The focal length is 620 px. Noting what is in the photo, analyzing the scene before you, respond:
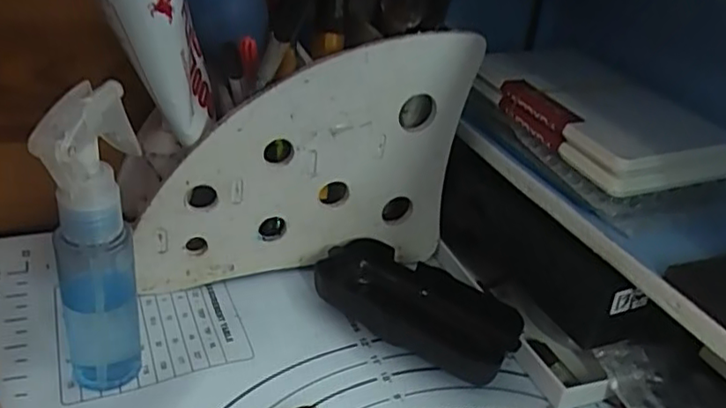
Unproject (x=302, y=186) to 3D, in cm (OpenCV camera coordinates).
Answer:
(-3.2, -0.9, 32.9)

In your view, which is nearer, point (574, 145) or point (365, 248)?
point (574, 145)

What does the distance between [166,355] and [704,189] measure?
0.268 metres

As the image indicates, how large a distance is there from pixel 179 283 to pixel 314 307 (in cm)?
7.4

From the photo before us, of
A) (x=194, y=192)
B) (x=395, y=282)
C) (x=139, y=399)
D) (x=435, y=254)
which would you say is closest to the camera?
(x=139, y=399)

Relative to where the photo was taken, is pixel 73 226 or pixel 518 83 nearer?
pixel 73 226

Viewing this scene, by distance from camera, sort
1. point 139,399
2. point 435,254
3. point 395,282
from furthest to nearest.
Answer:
point 435,254 > point 395,282 > point 139,399

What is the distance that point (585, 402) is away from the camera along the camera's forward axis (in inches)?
11.96

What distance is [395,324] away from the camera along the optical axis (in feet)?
1.093

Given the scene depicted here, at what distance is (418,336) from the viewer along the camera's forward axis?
32.8 centimetres

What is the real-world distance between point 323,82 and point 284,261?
0.110m

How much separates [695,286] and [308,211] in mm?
189

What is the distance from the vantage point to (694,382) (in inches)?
11.89

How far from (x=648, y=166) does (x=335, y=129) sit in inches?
5.74

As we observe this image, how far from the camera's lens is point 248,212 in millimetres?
326

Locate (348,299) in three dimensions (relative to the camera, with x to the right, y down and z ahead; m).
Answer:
(-0.008, 0.052, 0.342)

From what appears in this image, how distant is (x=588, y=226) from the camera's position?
28.3 centimetres

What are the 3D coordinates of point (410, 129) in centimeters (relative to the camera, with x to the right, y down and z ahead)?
(2.5, -4.0, 33.4)

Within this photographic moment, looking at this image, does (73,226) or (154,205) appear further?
(154,205)

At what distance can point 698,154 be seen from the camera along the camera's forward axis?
28.3 cm

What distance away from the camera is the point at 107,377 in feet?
0.920

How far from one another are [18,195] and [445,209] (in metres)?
0.242

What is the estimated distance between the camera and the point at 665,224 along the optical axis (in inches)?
11.03
